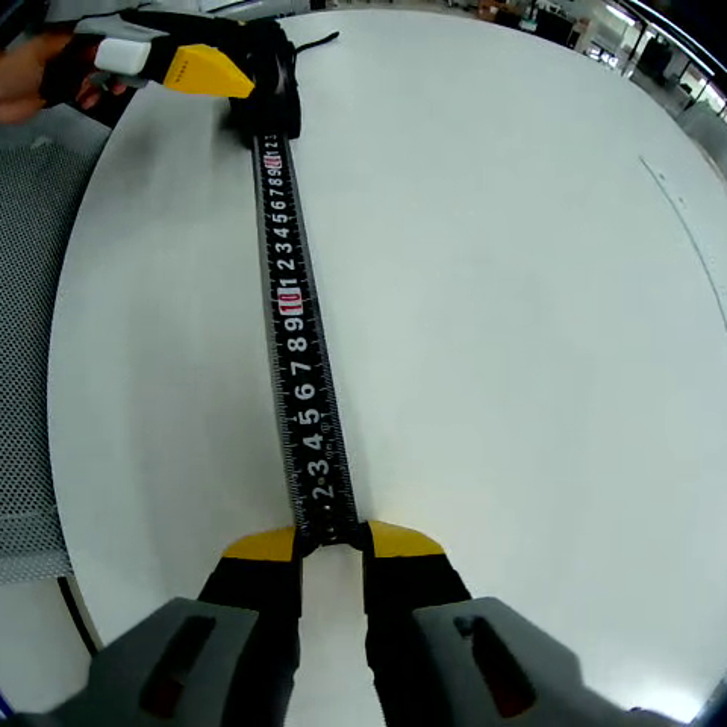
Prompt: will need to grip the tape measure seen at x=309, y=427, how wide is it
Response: around 2.3 centimetres

